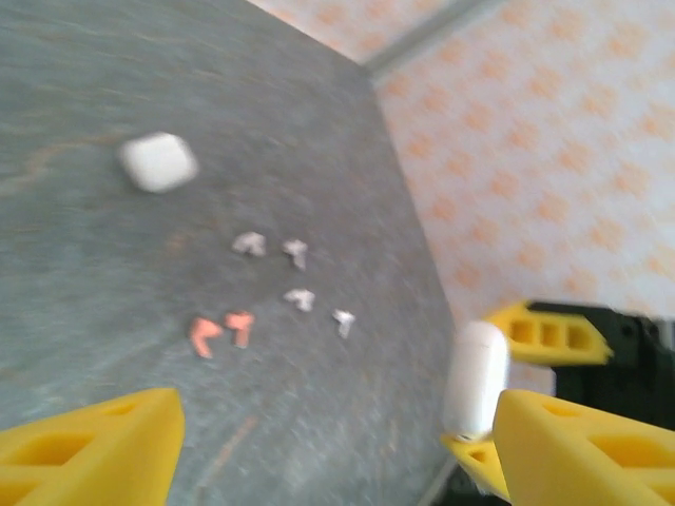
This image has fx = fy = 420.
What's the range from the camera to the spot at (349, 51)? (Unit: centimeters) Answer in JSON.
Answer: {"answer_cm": 82.1}
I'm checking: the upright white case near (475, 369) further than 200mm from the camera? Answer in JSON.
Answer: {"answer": false}
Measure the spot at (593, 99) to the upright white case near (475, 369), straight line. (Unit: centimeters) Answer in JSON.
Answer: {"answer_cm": 72.4}
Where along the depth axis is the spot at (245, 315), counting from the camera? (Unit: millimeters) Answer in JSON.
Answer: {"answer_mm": 381}
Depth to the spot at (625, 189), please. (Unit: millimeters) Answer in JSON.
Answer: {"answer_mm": 677}
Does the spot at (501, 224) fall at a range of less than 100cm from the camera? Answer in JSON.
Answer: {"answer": true}
